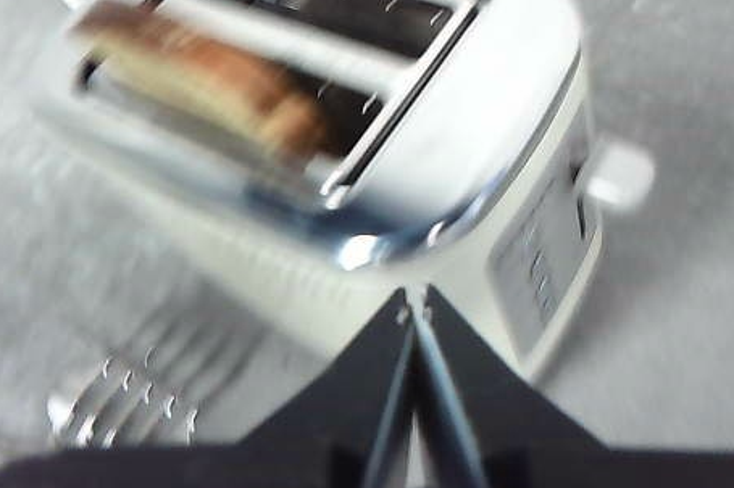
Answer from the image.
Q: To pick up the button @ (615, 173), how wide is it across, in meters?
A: 0.025 m
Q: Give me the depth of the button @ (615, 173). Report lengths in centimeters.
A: 29.0 cm
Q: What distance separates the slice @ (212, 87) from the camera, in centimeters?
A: 26.9 cm
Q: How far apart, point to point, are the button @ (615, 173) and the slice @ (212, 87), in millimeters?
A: 159 mm
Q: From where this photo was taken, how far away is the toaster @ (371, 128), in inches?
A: 10.6 in
